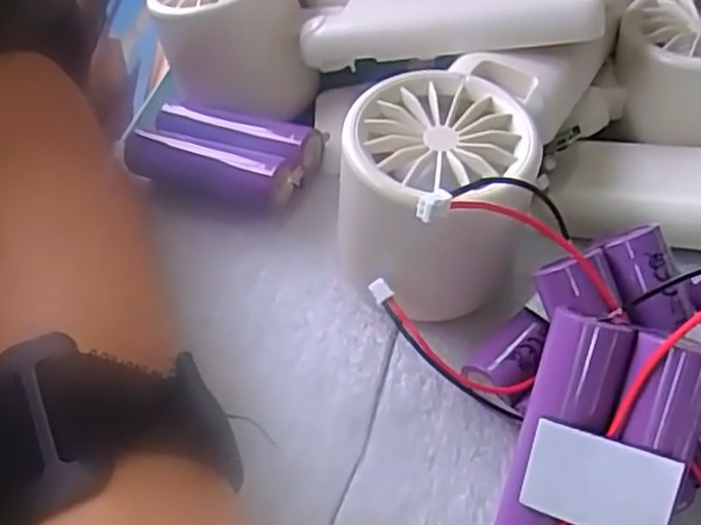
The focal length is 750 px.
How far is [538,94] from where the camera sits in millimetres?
236

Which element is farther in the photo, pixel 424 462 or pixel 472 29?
pixel 472 29

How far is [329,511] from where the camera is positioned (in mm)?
195

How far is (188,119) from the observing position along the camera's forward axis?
0.929ft

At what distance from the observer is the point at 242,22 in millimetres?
271

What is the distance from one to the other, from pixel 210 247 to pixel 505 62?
0.116 m

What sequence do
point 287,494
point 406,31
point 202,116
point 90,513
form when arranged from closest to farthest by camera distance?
point 90,513 → point 287,494 → point 406,31 → point 202,116

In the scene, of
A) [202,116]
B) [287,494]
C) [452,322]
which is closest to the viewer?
[287,494]

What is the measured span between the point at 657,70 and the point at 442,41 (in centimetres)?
7.3

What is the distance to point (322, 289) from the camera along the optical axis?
241 mm

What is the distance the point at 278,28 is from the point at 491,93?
98 millimetres

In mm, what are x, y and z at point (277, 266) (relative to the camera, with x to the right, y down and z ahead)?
(-24, 1, 249)

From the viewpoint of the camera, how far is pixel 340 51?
0.854 ft

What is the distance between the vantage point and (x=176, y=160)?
271 mm

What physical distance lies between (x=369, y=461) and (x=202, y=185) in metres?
0.119

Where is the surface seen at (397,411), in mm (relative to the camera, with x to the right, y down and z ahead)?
(13, 42, 211)

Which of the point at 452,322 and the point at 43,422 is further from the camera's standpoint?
the point at 452,322

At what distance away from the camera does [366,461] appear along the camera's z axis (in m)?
0.204

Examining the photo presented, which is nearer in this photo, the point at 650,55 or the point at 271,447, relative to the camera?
the point at 271,447

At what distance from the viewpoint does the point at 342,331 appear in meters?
0.229

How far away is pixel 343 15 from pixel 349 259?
0.099 metres

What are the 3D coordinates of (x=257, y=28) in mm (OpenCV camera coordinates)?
(-34, -86, 273)

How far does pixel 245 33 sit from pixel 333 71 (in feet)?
0.114
